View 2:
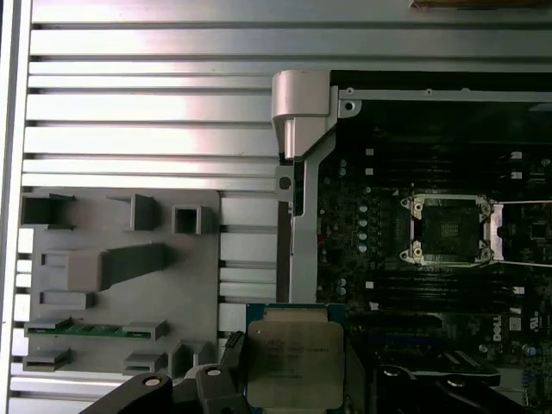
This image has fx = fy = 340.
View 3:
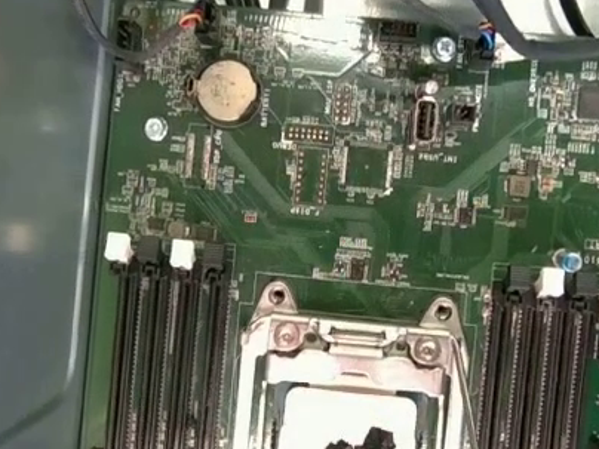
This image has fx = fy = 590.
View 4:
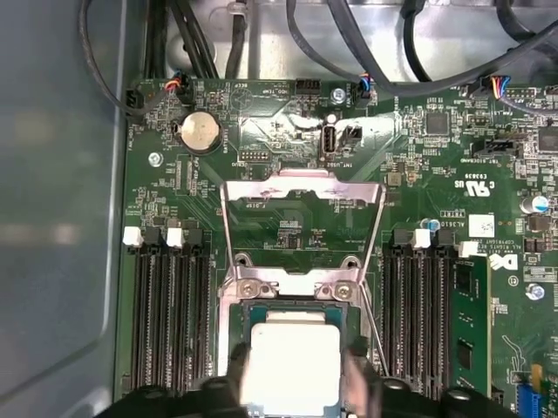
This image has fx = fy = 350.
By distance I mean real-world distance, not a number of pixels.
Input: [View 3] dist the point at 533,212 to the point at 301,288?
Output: Around 0.082 m.
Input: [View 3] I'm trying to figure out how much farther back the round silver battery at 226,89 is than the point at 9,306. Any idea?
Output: Depth difference is 0.038 m.
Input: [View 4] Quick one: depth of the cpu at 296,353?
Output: The depth is 0.166 m.
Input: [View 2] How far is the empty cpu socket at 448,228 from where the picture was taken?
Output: Roughly 0.355 m.
